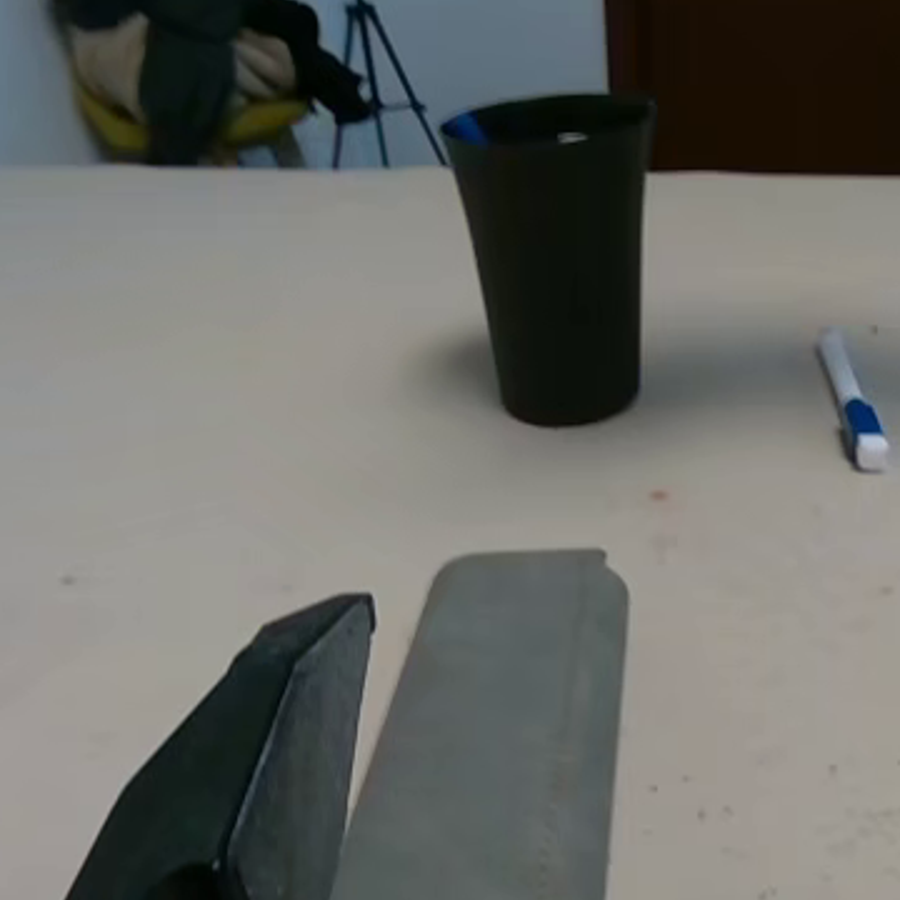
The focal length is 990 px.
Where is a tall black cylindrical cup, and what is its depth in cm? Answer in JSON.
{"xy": [548, 168], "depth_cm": 33.0}
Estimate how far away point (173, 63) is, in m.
1.432
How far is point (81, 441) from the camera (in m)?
0.429
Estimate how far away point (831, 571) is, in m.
0.306
